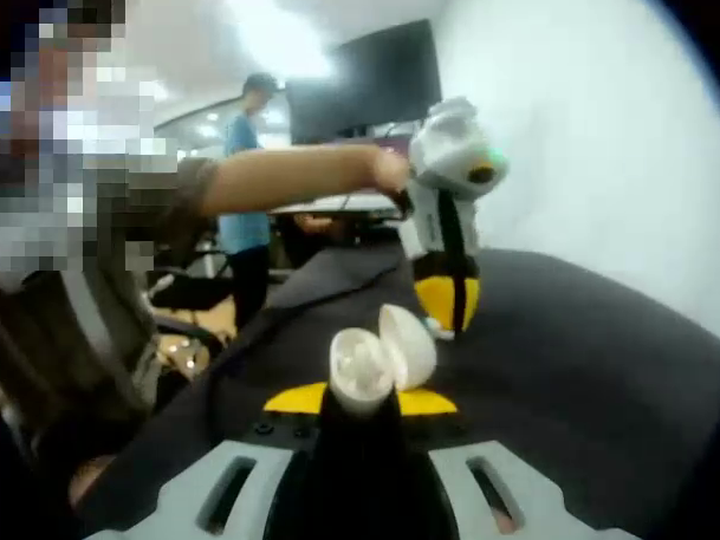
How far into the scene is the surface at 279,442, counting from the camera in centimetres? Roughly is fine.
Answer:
In camera coordinates, the surface at 279,442 has a depth of 6 cm.
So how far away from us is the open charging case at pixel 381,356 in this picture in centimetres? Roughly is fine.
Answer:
The picture puts the open charging case at pixel 381,356 at a depth of 12 cm.
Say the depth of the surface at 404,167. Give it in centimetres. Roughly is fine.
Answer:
Relative to the camera, the surface at 404,167 sits at a depth of 22 cm.
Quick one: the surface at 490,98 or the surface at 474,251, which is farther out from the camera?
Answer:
Of the surface at 474,251 and the surface at 490,98, the one with the larger depth is the surface at 490,98.
